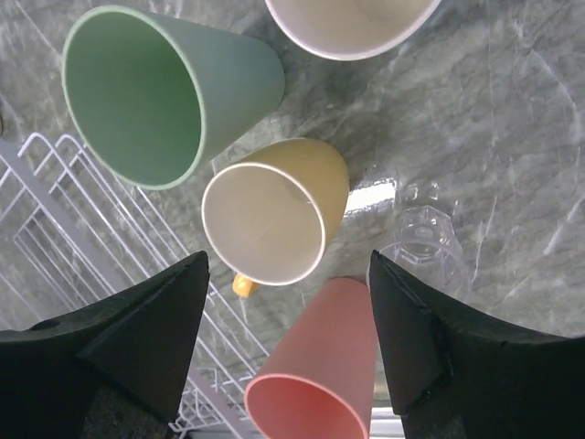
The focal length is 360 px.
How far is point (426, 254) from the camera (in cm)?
29.4
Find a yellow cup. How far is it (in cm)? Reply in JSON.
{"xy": [272, 209], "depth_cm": 27.0}
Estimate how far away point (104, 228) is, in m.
0.43
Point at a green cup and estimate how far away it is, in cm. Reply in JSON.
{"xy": [163, 91], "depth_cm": 23.8}
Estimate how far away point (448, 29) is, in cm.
22.3
